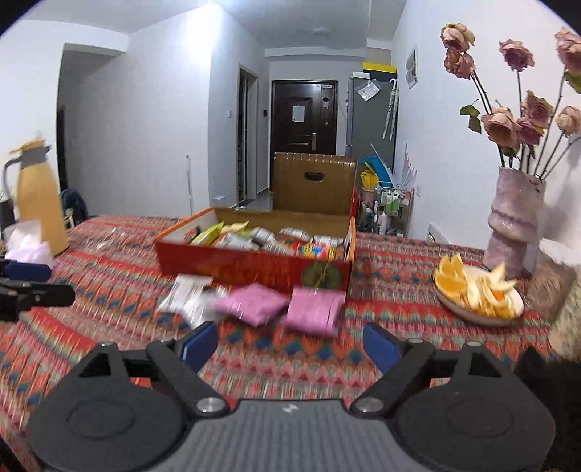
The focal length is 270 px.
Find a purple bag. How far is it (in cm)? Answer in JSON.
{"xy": [313, 310], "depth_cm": 33.0}
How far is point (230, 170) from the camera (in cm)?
323.6
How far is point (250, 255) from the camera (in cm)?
37.3
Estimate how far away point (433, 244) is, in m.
0.608
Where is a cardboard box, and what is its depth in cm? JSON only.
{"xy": [279, 272], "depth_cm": 37.6}
